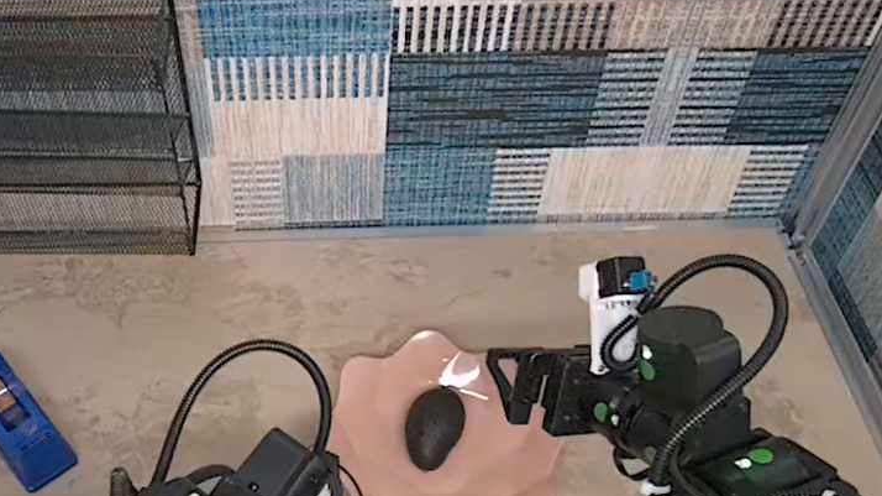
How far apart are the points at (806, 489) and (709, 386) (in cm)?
8.6
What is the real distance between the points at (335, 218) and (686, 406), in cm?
68.7
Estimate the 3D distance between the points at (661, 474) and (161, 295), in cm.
70.3
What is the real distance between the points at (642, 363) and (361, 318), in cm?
52.3
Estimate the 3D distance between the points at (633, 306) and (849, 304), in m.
0.613
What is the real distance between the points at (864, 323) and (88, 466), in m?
0.943
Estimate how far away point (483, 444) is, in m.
1.010
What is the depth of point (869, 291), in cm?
114.2
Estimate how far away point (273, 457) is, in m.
0.700
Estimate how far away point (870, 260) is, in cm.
113.7
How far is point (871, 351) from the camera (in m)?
1.142
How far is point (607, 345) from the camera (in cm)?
73.8
